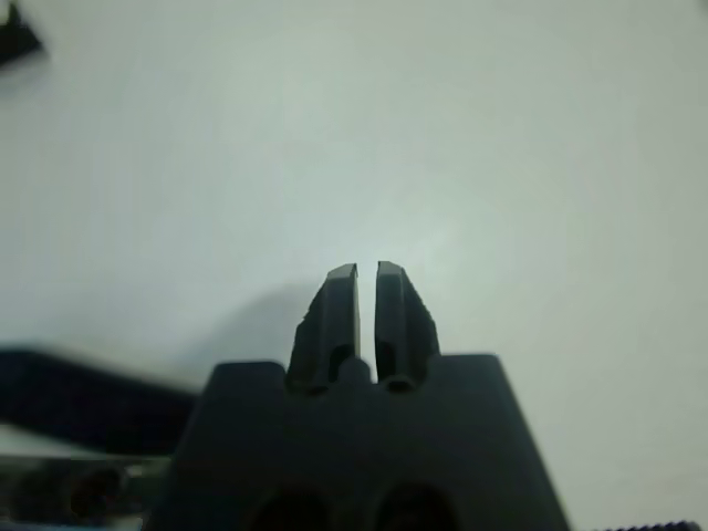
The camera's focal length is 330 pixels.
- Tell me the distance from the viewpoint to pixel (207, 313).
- 140mm
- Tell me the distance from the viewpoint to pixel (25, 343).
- 123mm
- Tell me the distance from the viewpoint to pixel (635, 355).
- 203mm
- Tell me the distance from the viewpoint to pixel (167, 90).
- 140mm
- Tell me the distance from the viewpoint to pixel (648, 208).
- 211mm
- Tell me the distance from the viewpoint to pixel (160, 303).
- 135mm
